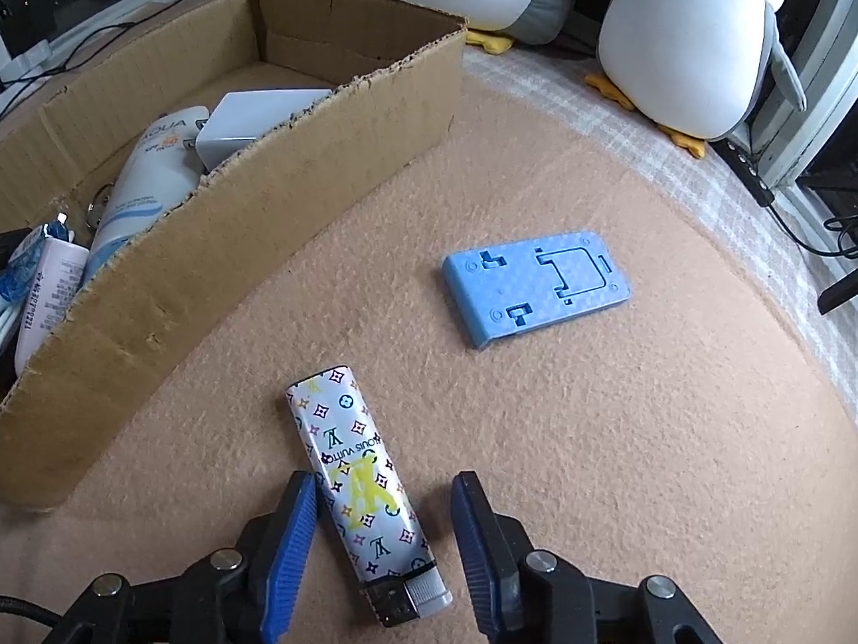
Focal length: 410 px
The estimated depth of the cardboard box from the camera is 96 mm.
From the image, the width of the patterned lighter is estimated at 22 mm.
